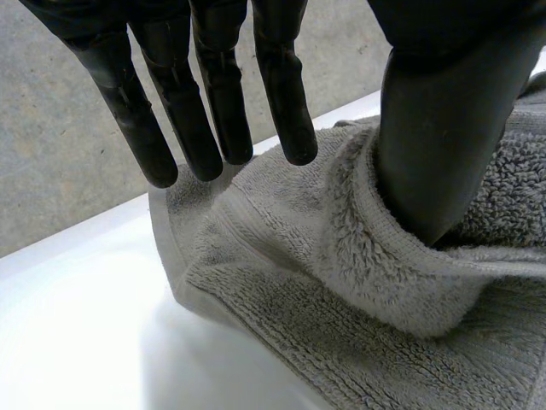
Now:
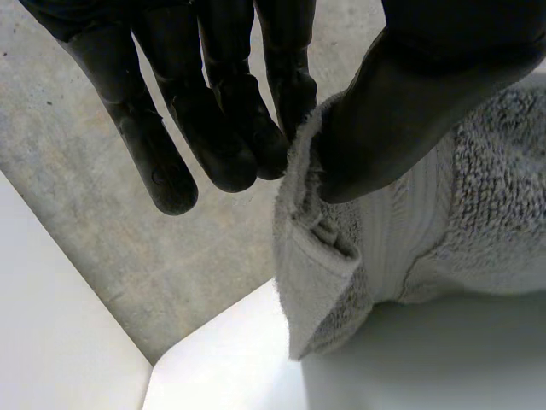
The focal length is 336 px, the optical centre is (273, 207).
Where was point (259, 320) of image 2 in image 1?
[43, 258]
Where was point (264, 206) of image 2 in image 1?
[82, 141]
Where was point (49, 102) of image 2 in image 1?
out of view
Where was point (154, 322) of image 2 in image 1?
out of view
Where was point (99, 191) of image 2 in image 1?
out of view
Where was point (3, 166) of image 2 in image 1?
out of view
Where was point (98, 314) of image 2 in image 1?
out of view
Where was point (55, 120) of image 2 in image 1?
out of view
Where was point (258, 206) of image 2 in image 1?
[74, 140]
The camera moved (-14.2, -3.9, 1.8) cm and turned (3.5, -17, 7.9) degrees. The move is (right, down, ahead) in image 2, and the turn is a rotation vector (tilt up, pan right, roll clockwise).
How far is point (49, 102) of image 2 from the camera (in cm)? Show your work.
In image 1: out of view, so can't triangulate
Depth by eye ≈ 54.0 cm
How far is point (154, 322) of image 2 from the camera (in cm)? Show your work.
In image 1: out of view, so can't triangulate
Depth by eye ≈ 61.9 cm
